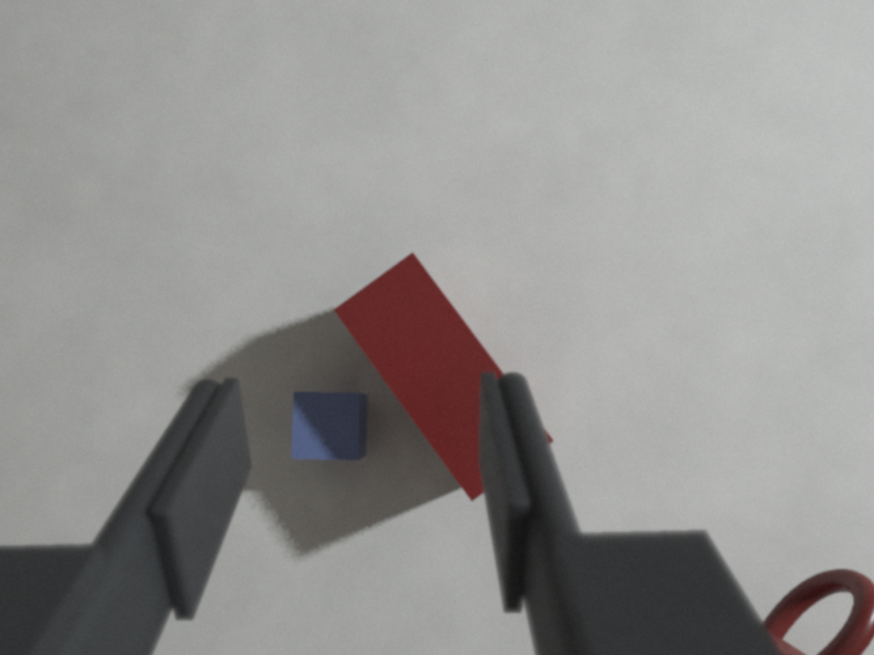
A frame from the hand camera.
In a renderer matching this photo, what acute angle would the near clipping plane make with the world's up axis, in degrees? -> 83 degrees
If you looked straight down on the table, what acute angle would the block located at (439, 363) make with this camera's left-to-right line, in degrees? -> 54 degrees
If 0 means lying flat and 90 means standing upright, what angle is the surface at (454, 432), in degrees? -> 0 degrees
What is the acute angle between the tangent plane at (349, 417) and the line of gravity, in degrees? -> 90 degrees
